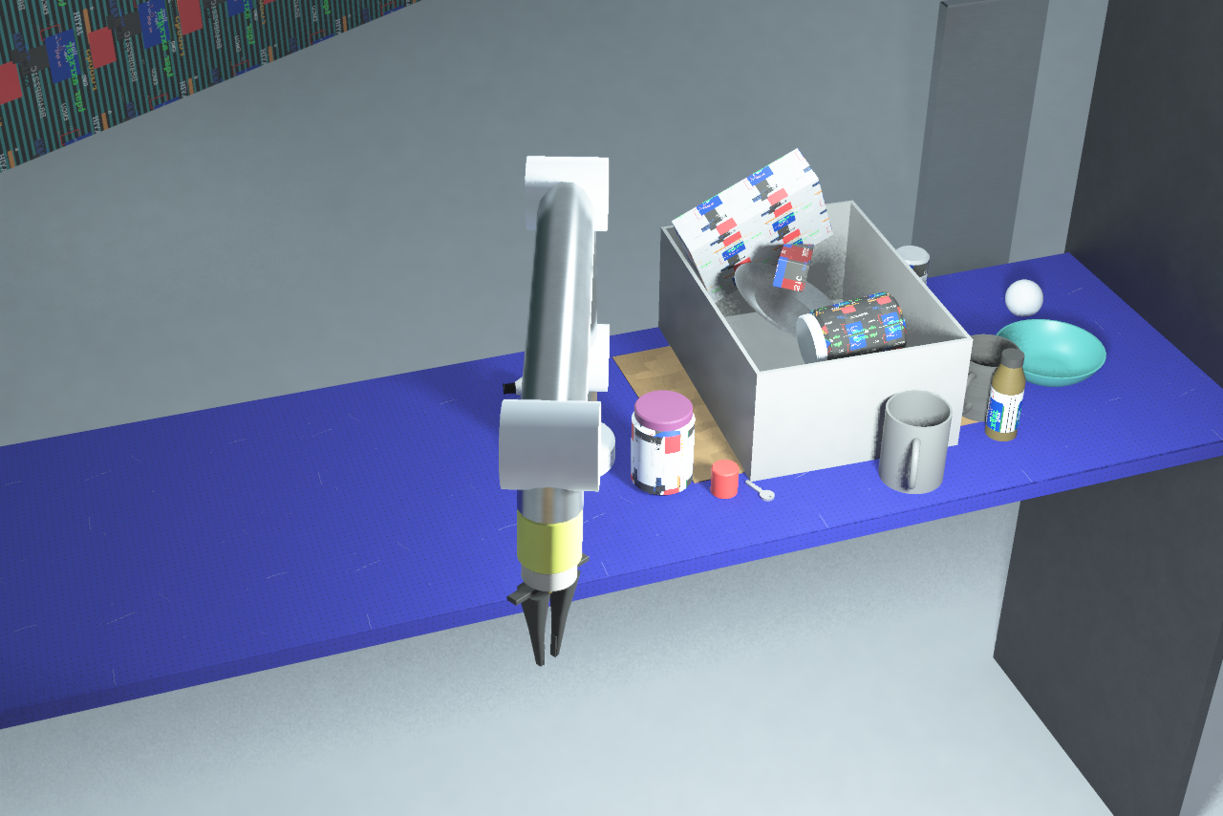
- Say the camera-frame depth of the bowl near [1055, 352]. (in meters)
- 2.54 m
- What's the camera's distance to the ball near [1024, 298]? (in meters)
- 2.60 m
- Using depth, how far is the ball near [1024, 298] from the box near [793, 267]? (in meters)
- 0.45 m
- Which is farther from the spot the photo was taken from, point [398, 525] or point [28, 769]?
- point [28, 769]
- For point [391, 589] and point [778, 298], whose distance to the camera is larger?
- point [778, 298]
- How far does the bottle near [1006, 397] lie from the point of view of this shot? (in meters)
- 2.33 m
